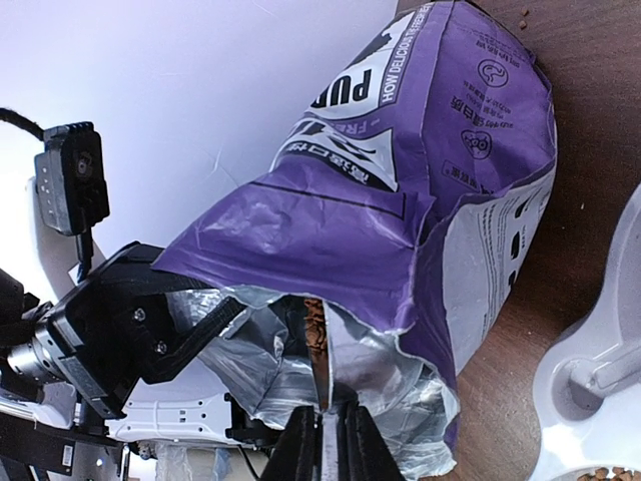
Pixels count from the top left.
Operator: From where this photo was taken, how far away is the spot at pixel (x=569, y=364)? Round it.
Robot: 14 centimeters
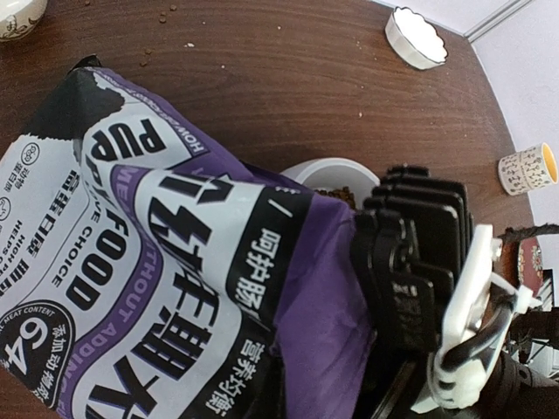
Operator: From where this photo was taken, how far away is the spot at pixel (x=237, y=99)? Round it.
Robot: 33 centimeters
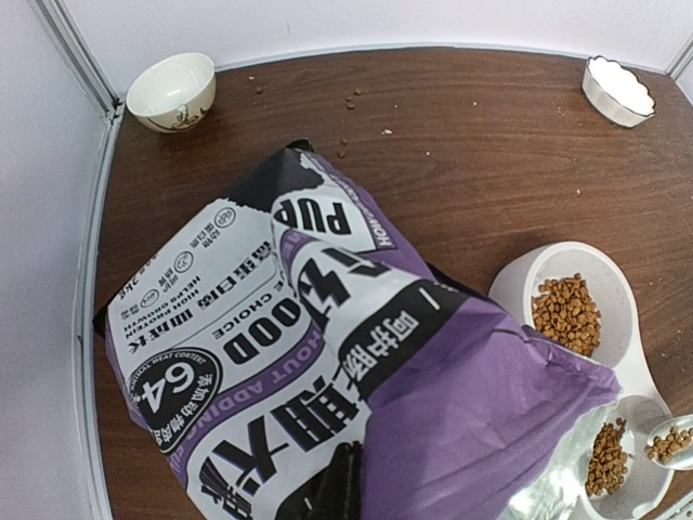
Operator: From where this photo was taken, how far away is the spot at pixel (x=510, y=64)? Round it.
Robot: 48 centimeters
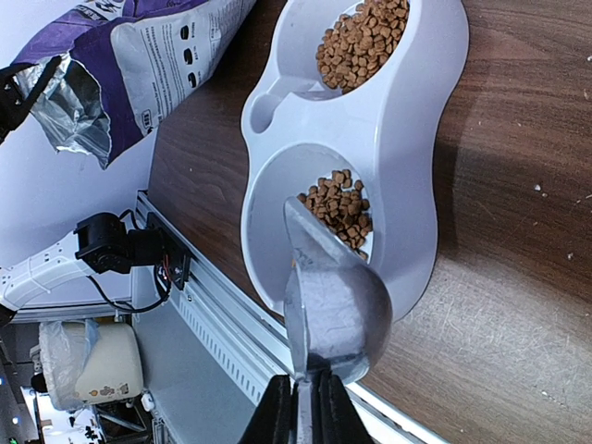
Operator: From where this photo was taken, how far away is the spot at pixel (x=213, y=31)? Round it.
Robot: 28 centimeters
